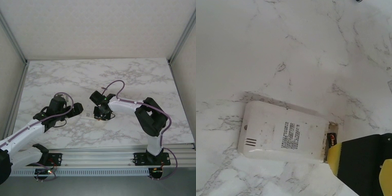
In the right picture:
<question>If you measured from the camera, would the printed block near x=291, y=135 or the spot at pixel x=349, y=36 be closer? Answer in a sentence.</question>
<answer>That's the printed block near x=291, y=135.</answer>
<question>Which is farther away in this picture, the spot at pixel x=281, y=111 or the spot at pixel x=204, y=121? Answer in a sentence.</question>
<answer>The farther one is the spot at pixel x=281, y=111.</answer>
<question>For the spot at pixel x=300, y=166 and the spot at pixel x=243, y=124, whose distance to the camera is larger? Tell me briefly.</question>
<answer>The spot at pixel x=300, y=166, I'd say.</answer>
